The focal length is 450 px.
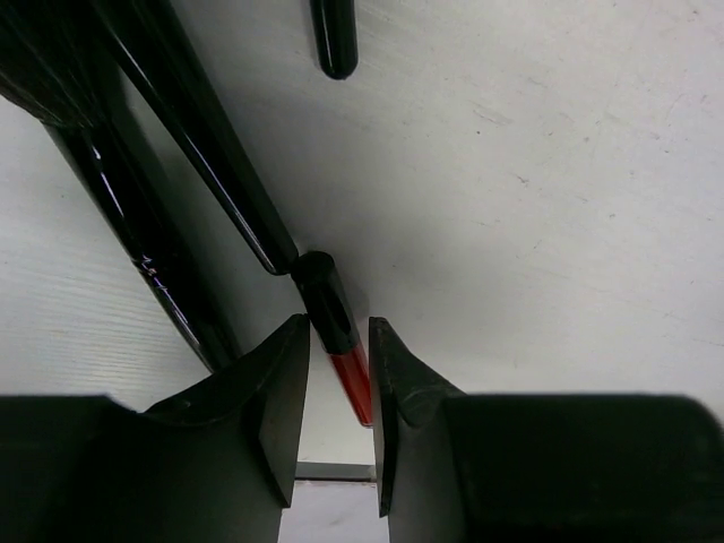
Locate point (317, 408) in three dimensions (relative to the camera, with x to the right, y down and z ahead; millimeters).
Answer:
(-16, 61, 203)

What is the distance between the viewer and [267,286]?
0.463ft

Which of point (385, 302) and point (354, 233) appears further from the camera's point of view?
point (385, 302)

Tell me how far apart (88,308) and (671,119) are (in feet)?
0.58

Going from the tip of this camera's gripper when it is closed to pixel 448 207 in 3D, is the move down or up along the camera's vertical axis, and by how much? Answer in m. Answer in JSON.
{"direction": "up", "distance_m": 0.036}

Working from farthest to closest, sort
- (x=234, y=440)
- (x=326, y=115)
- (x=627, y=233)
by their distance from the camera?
(x=627, y=233), (x=326, y=115), (x=234, y=440)

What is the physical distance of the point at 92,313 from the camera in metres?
0.14

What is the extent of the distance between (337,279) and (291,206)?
1.13 inches

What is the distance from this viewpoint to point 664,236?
15.1 cm

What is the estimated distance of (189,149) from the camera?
95 mm

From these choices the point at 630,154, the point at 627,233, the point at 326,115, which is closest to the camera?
the point at 326,115

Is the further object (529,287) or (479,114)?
(529,287)

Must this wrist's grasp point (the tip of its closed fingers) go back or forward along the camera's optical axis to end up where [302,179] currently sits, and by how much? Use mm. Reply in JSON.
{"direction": "back", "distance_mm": 35}

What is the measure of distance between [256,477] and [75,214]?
82 mm

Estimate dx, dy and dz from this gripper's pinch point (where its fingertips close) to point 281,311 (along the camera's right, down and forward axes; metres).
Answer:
(-0.019, -0.005, 0.001)

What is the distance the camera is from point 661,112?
0.12m

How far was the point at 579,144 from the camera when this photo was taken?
118mm

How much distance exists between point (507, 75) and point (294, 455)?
112 millimetres

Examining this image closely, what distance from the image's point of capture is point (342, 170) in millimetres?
114

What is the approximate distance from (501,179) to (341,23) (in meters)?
0.06

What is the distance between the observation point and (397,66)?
0.10 m

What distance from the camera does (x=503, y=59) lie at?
3.90 inches

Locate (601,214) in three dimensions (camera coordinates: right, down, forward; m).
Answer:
(0.078, -0.019, 0.139)

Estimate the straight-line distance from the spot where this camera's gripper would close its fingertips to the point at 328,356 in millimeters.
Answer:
17

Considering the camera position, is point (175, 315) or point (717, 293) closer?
point (175, 315)

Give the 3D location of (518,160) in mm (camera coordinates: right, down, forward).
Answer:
(45, -31, 120)

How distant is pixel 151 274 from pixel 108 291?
28 millimetres
